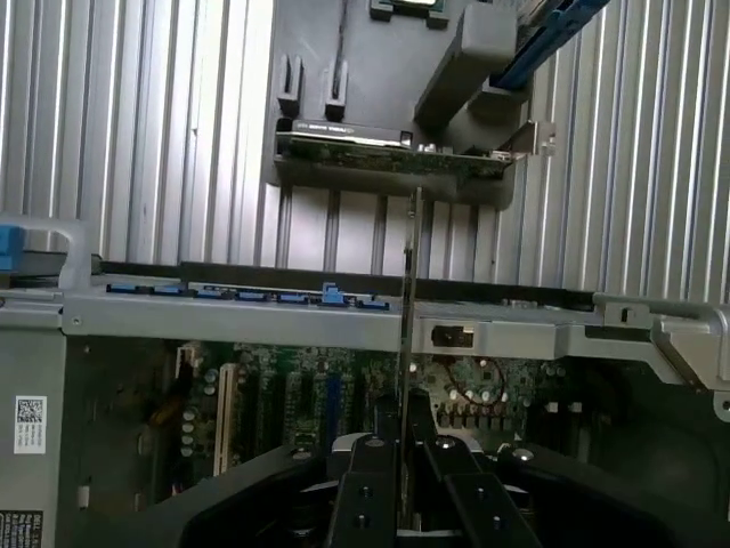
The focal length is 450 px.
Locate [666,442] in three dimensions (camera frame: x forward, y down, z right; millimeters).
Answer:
(274, 101, 187)

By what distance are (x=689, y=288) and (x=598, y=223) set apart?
10.3 centimetres

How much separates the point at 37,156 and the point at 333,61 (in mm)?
243

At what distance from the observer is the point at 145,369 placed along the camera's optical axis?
11.37 inches

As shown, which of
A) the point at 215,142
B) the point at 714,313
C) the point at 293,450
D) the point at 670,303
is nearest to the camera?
the point at 293,450

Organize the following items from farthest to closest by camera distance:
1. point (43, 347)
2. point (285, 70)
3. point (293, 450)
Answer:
point (285, 70) > point (43, 347) > point (293, 450)

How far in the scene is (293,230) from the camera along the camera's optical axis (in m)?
0.364

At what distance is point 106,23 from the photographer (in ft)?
1.149

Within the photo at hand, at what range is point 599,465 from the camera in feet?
1.146

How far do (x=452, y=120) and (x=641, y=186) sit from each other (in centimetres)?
17.9

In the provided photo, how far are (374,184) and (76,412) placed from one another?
10.08 inches

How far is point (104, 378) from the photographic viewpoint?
0.233 meters

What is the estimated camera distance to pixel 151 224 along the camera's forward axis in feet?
1.161

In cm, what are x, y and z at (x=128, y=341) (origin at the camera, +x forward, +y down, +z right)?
(25.9, 3.6, -13.7)

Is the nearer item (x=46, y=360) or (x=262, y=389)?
(x=46, y=360)

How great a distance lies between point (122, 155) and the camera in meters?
0.352

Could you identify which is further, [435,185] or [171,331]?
[435,185]

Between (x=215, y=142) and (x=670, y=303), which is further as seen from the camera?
(x=215, y=142)

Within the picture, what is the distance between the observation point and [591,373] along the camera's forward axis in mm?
360

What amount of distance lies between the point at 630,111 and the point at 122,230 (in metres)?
0.440

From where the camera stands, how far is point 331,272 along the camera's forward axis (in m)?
0.367

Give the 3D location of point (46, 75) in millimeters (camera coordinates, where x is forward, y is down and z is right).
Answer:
(347, -159, -248)

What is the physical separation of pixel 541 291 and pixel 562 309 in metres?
0.044
